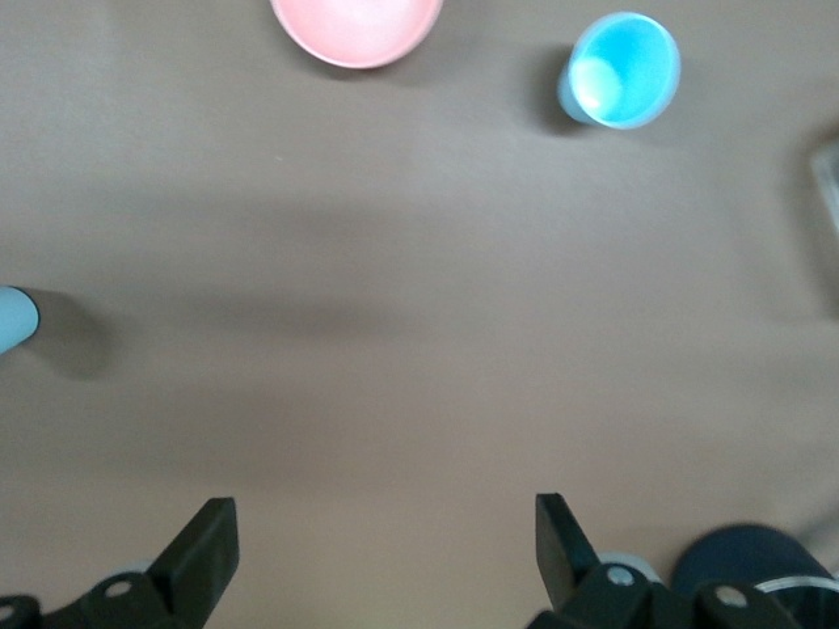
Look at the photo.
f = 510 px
<question>In image terms, is the blue cup at (x=619, y=81) left of the end effector? (yes/no)</question>
<answer>No</answer>
<question>Would the gripper still be short of the blue cup at (x=619, y=81) after advancing 40 cm in the direction it points? (yes/no)</question>
<answer>No</answer>
<question>Using the camera on my hand, how far up or down is the blue cup at (x=619, y=81) from where I point? Tell me briefly.</question>
<answer>Approximately 22.6 cm up.</answer>
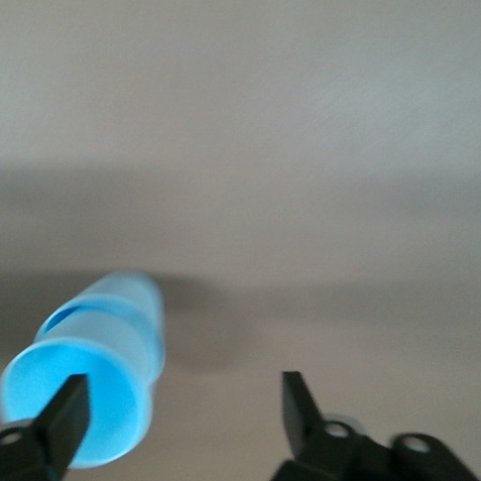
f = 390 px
<question>In image terms, is the paler blue cup left of the end effector? (yes/no)</question>
<answer>Yes</answer>
<question>Using the camera on my hand, how far up or down is the paler blue cup from where I point? Tell me briefly.</question>
<answer>Approximately 1.1 cm up.</answer>
